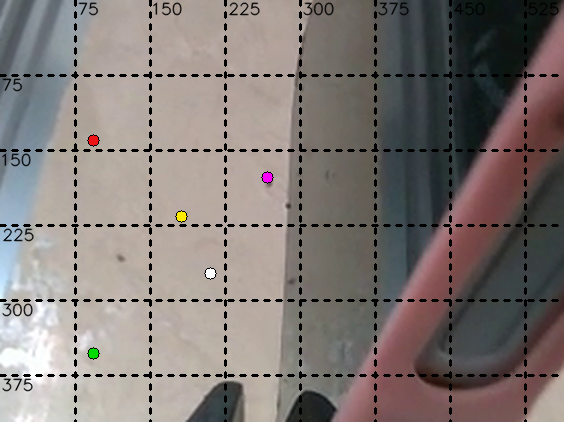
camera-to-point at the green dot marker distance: 343 mm
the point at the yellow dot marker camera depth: 376 mm
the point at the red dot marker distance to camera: 402 mm
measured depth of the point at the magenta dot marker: 385 mm
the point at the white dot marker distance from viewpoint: 360 mm
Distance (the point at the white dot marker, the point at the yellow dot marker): 33 mm
